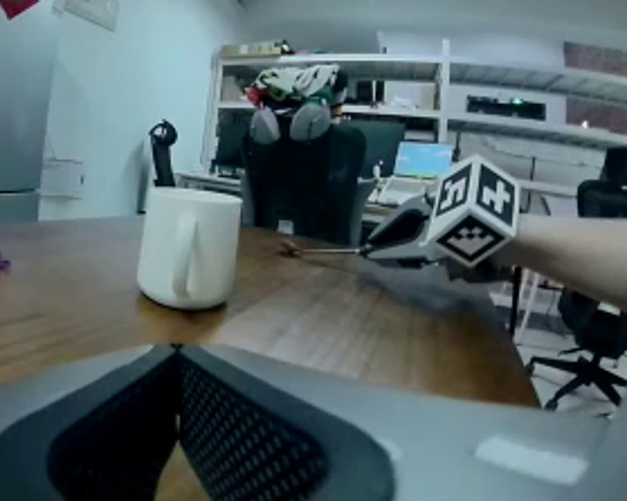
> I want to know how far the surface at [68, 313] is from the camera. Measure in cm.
19.8cm.
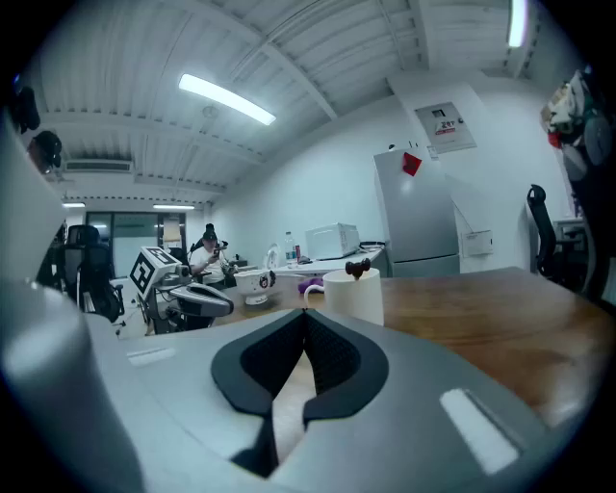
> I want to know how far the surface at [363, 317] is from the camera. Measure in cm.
16.2cm.
